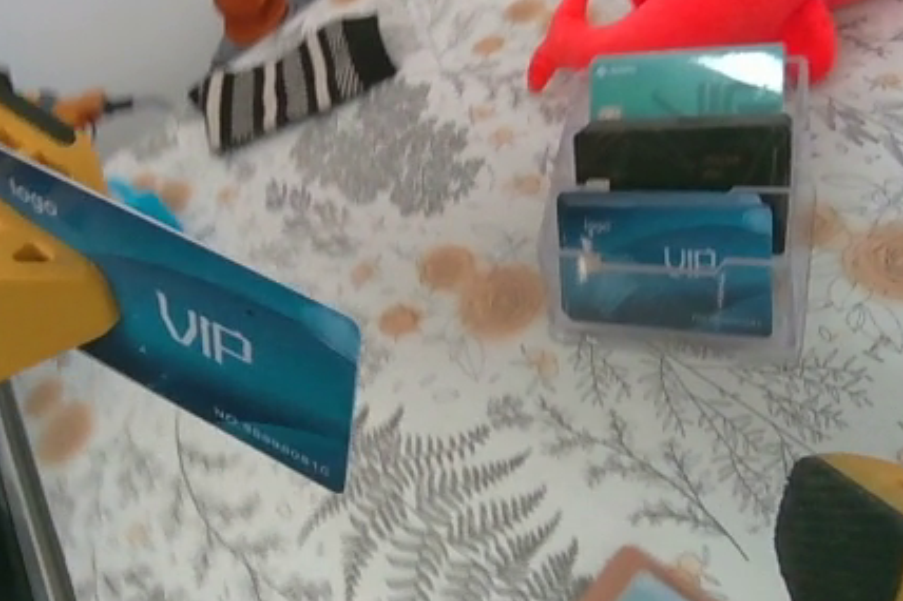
> What sideways direction in this view does the dark blue card at (222, 340) need to be moved for it to be in line with the gripper? Return JSON.
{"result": "right"}
> Along the image's horizontal axis, which side of the thin credit card at (737, 81) do the jaws fall on? Return JSON.
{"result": "left"}
> Which way across the photo must the card holder at (705, 260) be dragged so that it reaches the dark blue card at (222, 340)? Answer right or left. Return JSON.
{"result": "left"}
> Toward the dark blue card at (222, 340): does the thin credit card at (737, 81) go closer to the camera or farther from the camera? Return JSON.
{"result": "closer"}
